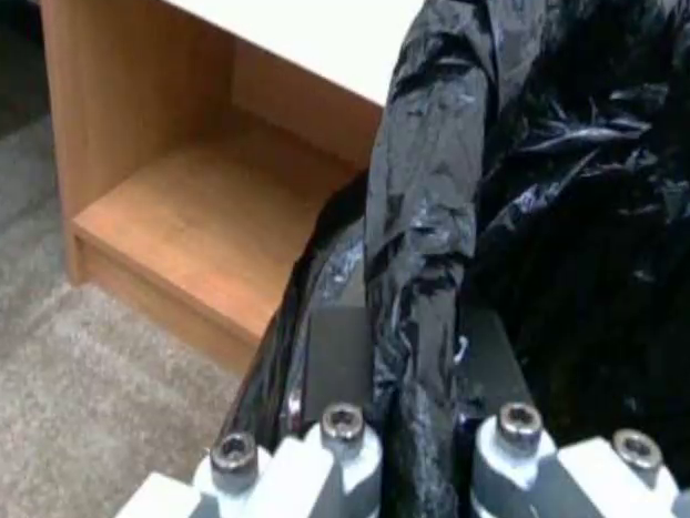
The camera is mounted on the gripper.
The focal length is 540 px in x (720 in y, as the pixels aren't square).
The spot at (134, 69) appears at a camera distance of fifty-eight centimetres.
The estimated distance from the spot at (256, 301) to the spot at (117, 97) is twenty-two centimetres.
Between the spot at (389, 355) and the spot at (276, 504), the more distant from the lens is the spot at (389, 355).
